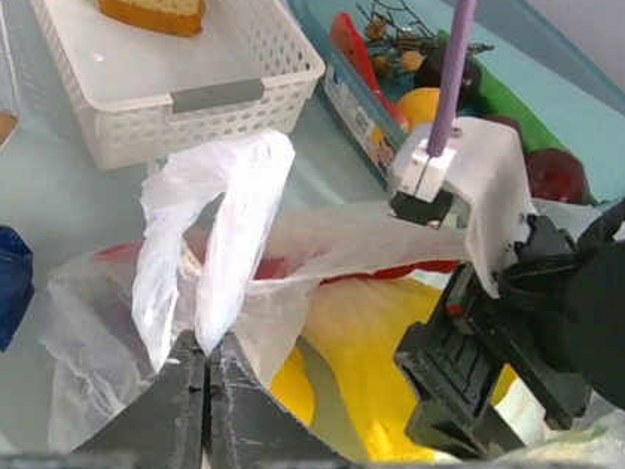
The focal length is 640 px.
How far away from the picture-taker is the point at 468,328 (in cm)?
29.7

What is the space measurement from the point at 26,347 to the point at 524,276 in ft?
1.072

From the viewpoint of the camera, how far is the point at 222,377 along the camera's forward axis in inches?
4.28

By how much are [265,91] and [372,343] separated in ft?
0.784

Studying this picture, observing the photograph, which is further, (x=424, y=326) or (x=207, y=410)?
(x=424, y=326)

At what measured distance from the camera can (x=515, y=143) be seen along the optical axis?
305 millimetres

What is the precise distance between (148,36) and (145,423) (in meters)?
0.633

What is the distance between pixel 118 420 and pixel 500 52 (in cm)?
71.1

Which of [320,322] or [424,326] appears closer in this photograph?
[424,326]

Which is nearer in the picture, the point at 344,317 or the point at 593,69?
the point at 344,317

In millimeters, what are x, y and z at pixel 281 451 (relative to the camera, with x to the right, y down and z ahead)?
(-4, 28, 80)

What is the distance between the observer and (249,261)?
127 millimetres

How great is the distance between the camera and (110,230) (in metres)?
0.503

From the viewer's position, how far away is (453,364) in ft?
0.958

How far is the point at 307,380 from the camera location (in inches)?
17.17

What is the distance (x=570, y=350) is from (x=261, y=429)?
0.533ft

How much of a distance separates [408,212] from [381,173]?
300 millimetres

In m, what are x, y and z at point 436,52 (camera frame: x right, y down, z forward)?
(0.119, -0.178, 0.664)

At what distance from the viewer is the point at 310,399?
1.398 ft

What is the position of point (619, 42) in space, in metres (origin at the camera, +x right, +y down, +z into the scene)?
(0.344, -0.217, 0.794)

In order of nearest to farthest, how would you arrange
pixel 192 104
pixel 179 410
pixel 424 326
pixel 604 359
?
pixel 179 410 → pixel 604 359 → pixel 424 326 → pixel 192 104

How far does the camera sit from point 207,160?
13.1 centimetres

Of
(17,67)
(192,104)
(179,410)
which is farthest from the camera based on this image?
(17,67)
